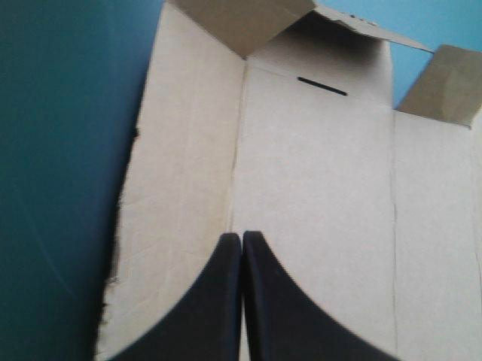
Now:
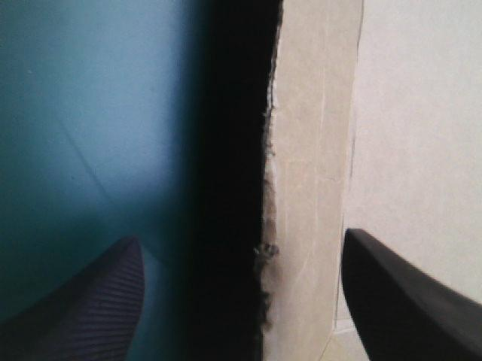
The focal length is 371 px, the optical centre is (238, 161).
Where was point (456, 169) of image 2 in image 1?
[334, 260]
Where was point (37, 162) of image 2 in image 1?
[19, 221]
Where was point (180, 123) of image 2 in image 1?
[105, 207]
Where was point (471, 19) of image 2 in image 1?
[339, 154]
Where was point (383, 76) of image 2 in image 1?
[260, 188]
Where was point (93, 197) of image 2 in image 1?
[44, 243]
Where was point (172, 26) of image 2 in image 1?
[108, 155]
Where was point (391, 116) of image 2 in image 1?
[267, 214]
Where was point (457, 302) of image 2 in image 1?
on the gripper
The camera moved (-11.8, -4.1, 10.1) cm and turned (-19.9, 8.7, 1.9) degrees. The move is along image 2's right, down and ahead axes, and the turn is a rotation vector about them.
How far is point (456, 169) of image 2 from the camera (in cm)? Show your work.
In image 1: (334, 260)
Lens distortion: small
Corrected for the turn = (334, 260) rotated by (19.9, -8.7, -1.9) degrees = (274, 126)
Parallax in x = 274 - 456 = -182 px
Pixels from centre = 274 - 238 = 36 px
Depth = (focal length * move right - pixels from centre * move ahead) / parallax = (371 * (-11.8) - 36 * 10.1) / (-182) = (-4377.8 - 363.6) / (-182) = -4741.4 / (-182) = 26.1 cm
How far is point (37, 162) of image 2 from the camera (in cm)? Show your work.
In image 1: (19, 221)
Lens distortion: small
Corrected for the turn = (19, 221) rotated by (19.9, -8.7, -1.9) degrees = (-65, 99)
Parallax in x = -65 - 37 = -102 px
Pixels from centre = -65 - 238 = -303 px
Depth = (focal length * move right - pixels from centre * move ahead) / parallax = (371 * (-11.8) - (-303) * 10.1) / (-102) = (-4377.8 - (-3060.3)) / (-102) = -1317.5 / (-102) = 12.9 cm
